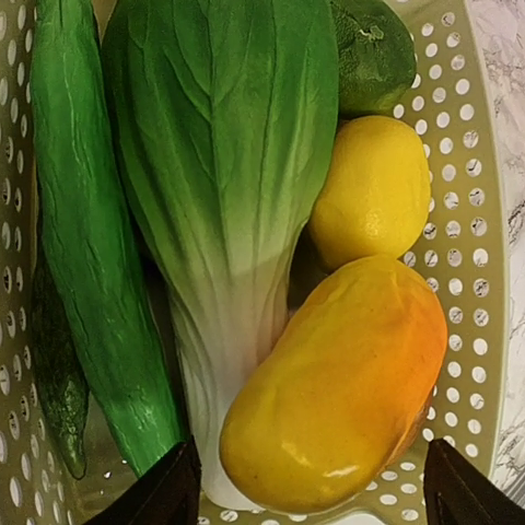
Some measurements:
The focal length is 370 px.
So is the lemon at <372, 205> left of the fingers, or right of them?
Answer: right
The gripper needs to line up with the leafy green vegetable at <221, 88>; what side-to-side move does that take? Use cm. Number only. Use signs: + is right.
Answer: -2.7
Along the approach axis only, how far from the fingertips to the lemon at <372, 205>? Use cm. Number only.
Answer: 8.4
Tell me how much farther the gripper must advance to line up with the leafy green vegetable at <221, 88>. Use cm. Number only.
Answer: 5.2
